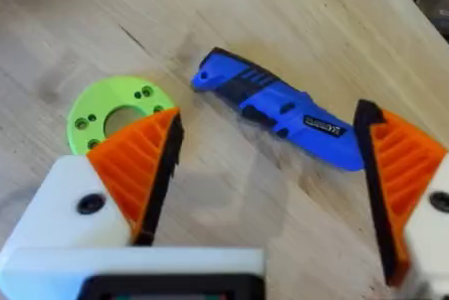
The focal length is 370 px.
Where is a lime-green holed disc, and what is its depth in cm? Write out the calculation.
Location: (124, 92)
Edge pixels: (67, 130), (153, 84)
Size in pixels = √((153 - 67)² + (130 - 84)²) = 98 px
True size ≈ 7.6 cm
Depth = focal length · true size / size in pixels = 370 · 7.6 / 98 = 28.7 cm
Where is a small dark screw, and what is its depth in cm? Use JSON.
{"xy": [91, 202], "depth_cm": 11.8}
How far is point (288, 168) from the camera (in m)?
0.383
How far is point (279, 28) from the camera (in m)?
0.413
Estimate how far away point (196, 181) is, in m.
0.337
